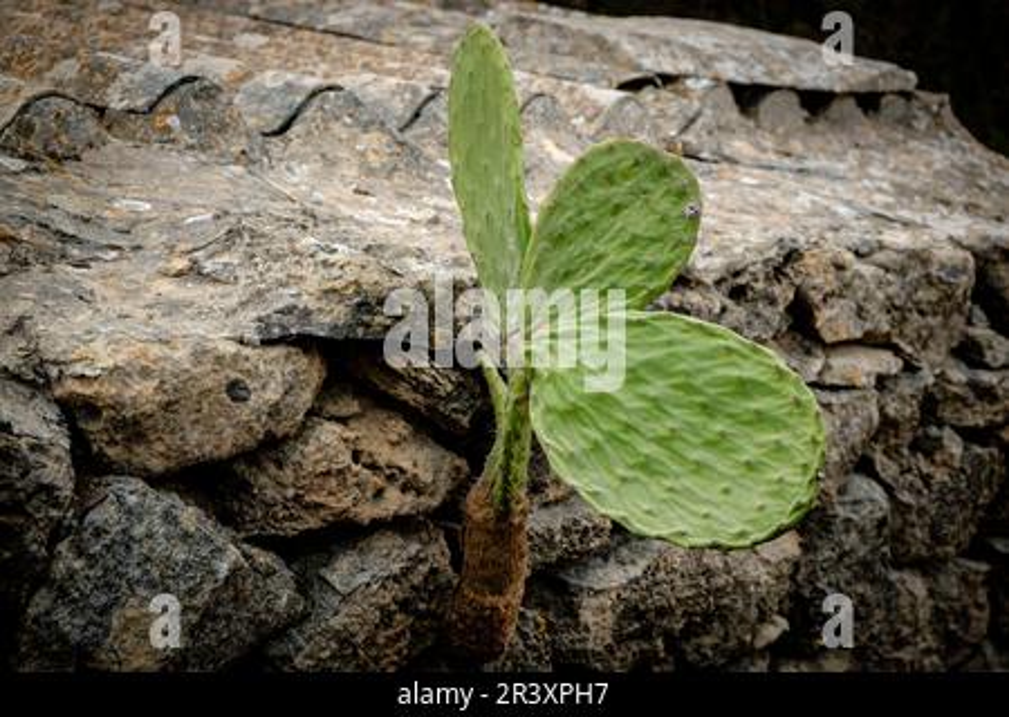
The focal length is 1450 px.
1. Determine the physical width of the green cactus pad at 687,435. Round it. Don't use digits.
eighteen centimetres
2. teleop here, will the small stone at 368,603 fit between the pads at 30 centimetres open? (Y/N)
Y
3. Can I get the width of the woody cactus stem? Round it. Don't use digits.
seven centimetres
